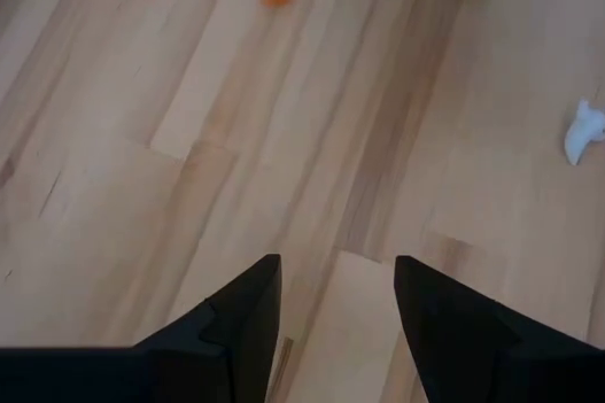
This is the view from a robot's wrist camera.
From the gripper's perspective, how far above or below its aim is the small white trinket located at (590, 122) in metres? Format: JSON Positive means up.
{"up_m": 0.031}
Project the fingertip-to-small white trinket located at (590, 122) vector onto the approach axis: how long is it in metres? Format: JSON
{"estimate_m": 0.116}
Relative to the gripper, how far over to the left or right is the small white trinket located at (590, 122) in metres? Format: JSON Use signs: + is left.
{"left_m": -0.147}
